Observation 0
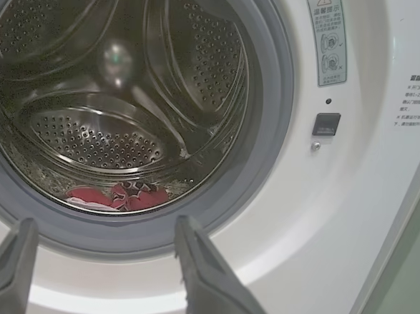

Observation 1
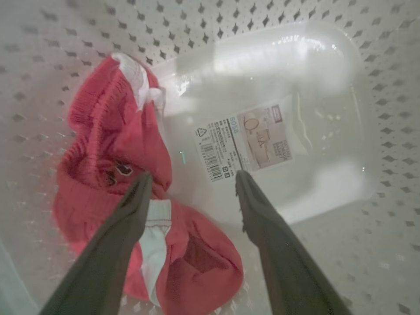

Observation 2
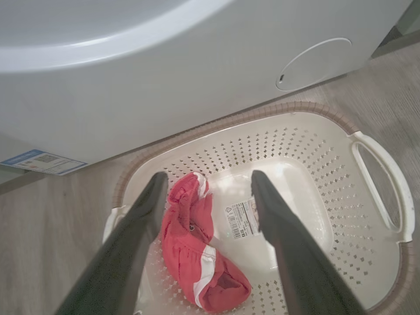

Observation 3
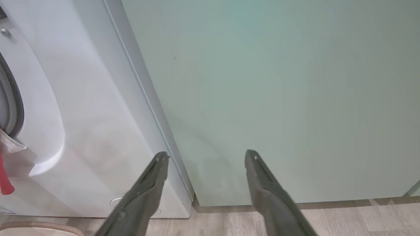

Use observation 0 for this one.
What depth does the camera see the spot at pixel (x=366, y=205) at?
41.0cm
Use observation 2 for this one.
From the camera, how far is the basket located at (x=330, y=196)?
30.5cm
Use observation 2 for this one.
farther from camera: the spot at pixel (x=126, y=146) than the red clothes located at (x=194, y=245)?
yes
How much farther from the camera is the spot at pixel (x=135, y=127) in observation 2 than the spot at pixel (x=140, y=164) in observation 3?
5.2cm
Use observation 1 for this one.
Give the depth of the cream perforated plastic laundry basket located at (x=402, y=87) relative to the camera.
14.9cm
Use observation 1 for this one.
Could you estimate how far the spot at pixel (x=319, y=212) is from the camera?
22.6cm
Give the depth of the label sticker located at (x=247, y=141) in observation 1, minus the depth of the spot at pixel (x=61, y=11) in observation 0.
-10.9cm
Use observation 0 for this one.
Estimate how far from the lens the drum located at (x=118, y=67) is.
37.2cm
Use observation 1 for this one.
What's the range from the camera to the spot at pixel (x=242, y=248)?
22.2cm
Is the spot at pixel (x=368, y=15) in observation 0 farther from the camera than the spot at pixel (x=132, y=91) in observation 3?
yes
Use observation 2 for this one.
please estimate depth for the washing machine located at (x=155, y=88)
26.0cm
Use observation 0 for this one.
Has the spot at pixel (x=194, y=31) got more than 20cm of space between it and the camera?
yes
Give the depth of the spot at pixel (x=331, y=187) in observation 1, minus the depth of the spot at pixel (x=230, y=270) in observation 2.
-10.0cm
